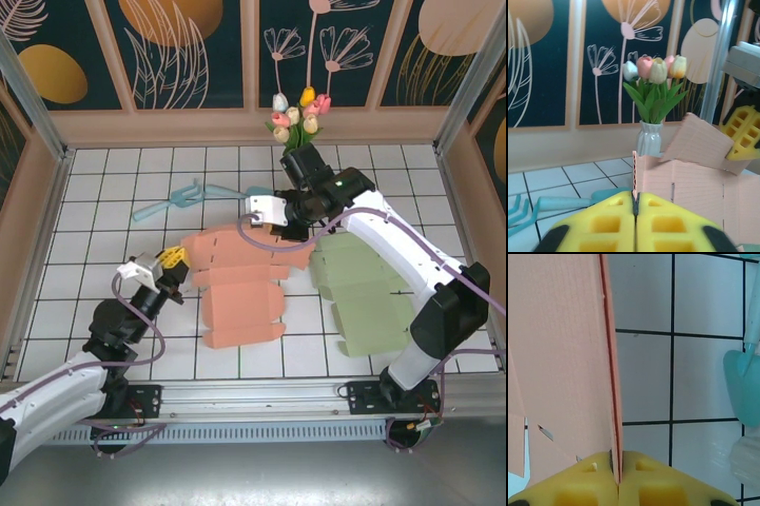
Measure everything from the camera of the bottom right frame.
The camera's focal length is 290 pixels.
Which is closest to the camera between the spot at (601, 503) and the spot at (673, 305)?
the spot at (601, 503)
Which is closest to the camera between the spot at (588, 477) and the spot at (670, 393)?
the spot at (588, 477)
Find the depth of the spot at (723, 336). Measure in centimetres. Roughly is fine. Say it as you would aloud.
thirty-six centimetres
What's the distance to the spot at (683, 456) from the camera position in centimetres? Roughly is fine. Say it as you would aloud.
thirty-four centimetres
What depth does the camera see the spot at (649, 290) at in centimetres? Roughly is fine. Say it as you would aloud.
thirty-two centimetres
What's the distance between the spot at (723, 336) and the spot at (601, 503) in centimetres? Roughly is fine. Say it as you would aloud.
thirty-two centimetres
